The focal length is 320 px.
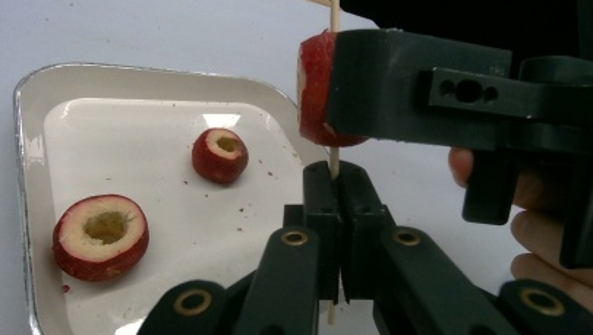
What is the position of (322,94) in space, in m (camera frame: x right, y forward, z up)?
(0.006, 0.073, 0.017)

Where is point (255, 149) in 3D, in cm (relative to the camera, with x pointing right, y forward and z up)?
(-2.6, 20.1, 1.1)

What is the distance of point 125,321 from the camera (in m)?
0.11

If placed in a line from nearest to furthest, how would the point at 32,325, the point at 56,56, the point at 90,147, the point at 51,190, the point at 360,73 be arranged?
the point at 360,73 < the point at 32,325 < the point at 51,190 < the point at 90,147 < the point at 56,56

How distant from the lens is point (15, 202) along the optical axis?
12.5 centimetres

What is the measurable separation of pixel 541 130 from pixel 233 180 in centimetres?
13.6

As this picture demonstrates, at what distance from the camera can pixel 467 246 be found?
23.9 centimetres

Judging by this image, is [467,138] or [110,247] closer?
[467,138]

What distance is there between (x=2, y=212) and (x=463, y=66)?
0.16 meters

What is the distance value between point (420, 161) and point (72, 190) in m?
0.27

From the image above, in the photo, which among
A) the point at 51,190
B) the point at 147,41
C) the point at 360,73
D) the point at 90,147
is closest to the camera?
the point at 360,73

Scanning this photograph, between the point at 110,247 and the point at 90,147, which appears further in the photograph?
the point at 90,147

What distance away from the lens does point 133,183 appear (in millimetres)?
149

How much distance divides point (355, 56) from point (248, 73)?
21.3 centimetres

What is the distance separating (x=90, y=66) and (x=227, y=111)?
8.0 cm

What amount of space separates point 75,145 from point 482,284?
25.9cm

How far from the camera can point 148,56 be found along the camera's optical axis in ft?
0.72

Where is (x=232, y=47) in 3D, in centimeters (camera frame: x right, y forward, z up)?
(-5.6, 27.9, 10.5)

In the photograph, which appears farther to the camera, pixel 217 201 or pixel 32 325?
pixel 217 201

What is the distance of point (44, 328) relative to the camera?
9.0 cm

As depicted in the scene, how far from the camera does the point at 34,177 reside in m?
0.12

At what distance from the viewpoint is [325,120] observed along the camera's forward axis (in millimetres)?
73

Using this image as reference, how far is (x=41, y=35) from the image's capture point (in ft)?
0.62
